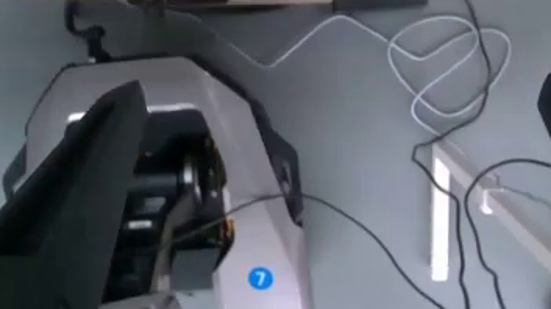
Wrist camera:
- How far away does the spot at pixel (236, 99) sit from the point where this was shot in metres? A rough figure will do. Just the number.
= 0.95
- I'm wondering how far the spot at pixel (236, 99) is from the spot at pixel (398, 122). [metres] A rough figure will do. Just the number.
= 0.44
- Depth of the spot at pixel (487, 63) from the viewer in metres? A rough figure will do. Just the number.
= 1.14
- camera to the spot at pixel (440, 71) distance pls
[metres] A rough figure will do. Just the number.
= 1.15
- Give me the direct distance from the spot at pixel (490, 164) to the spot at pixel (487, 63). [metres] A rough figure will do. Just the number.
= 0.24
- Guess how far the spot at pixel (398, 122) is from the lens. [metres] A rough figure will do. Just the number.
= 1.19
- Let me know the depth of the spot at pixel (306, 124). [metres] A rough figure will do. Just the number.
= 1.20
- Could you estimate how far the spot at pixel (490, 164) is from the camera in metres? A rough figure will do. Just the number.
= 1.20
